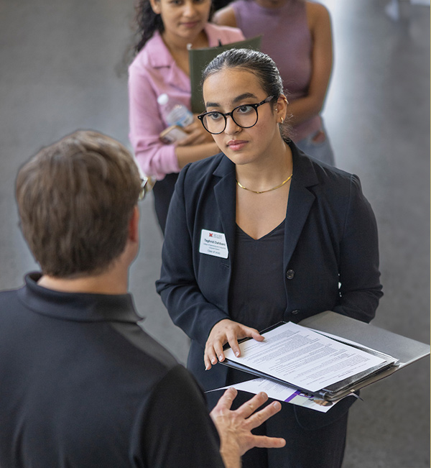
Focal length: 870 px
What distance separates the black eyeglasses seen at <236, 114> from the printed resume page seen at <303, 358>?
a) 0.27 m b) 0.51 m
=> b)
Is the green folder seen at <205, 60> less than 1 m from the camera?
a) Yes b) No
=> b)
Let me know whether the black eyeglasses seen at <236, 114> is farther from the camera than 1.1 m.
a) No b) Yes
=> b)
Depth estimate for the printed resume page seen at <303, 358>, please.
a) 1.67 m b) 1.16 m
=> a)
